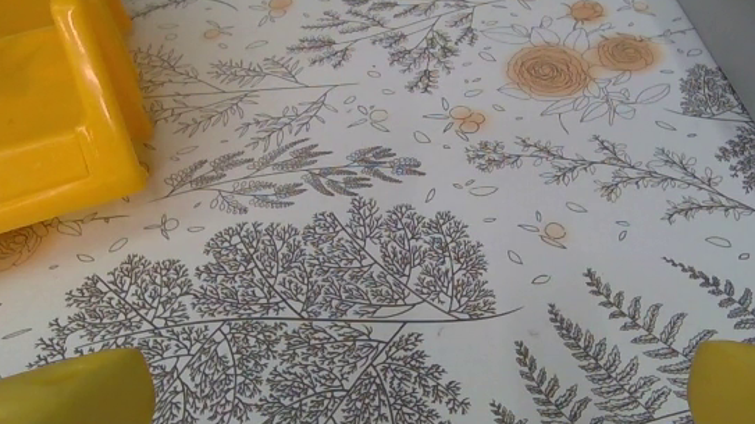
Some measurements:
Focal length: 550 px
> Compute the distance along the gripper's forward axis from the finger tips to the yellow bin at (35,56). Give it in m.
around 0.210m
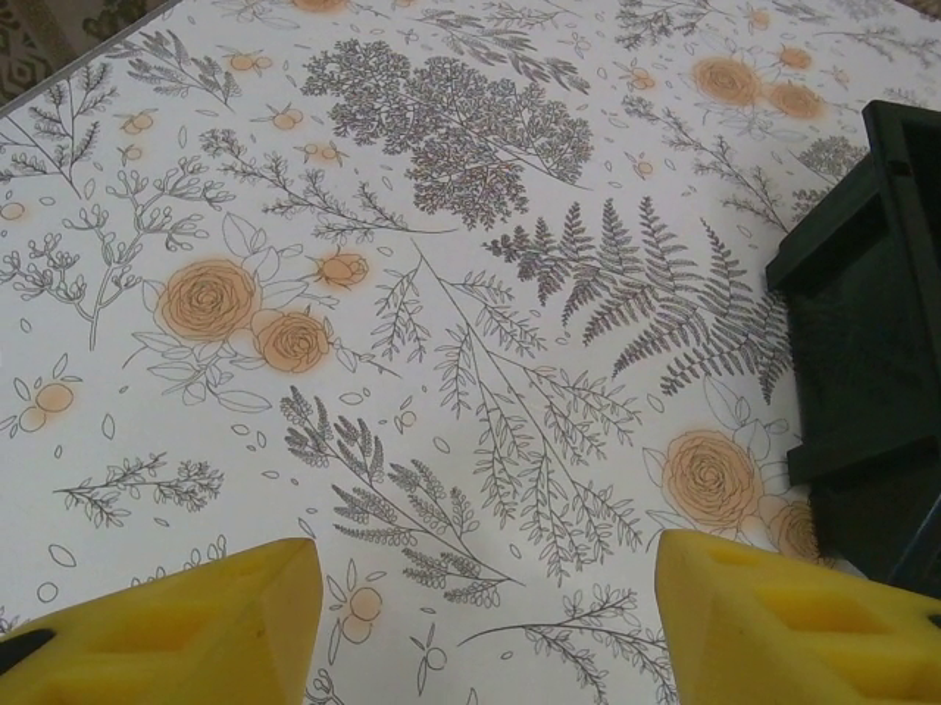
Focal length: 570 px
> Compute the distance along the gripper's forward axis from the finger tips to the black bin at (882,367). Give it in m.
around 0.108m
